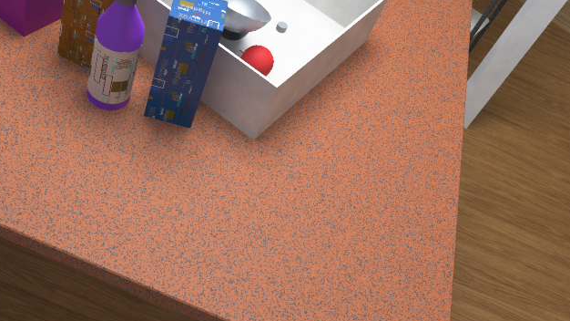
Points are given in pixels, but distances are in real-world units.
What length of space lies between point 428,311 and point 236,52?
54.4 centimetres

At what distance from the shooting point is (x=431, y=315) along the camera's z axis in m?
0.95

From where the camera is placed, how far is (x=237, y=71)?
99.5 centimetres

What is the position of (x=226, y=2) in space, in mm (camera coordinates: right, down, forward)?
(-83, -223, 925)

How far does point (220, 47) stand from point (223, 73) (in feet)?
0.14

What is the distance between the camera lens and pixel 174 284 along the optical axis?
2.780 ft

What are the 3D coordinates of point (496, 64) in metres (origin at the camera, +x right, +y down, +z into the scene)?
(0.719, -0.328, 2.283)

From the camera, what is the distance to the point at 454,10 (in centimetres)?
151.8

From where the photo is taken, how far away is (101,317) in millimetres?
1576

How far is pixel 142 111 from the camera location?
3.332ft

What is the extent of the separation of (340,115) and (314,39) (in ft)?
0.64

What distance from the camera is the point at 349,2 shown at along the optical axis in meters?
1.29

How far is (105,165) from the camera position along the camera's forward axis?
0.93 m
